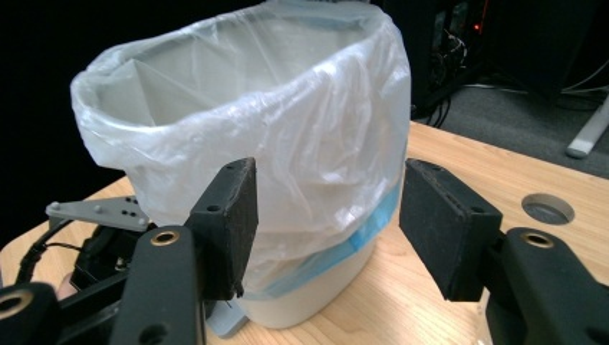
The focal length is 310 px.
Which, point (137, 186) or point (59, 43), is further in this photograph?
point (59, 43)

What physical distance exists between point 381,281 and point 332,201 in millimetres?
172

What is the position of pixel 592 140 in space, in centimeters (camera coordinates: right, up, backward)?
(116.1, 12.9, -124.7)

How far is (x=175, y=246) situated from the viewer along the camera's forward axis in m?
0.066

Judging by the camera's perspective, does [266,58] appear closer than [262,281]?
No

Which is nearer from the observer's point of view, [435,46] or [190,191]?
[190,191]

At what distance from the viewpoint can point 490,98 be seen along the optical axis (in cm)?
164.6

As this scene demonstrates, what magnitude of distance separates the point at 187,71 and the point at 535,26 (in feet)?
5.422

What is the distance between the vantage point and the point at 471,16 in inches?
63.57

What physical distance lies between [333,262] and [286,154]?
0.132 metres

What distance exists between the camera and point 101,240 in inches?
10.60

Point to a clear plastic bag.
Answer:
(287, 121)

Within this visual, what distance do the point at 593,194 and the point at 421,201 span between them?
40.4 centimetres

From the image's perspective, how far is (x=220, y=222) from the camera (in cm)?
7.1

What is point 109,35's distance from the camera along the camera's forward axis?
1.052 m

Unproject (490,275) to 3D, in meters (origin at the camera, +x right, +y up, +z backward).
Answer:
(0.043, -0.024, -0.072)

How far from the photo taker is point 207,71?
0.987 ft

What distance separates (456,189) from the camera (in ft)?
0.272
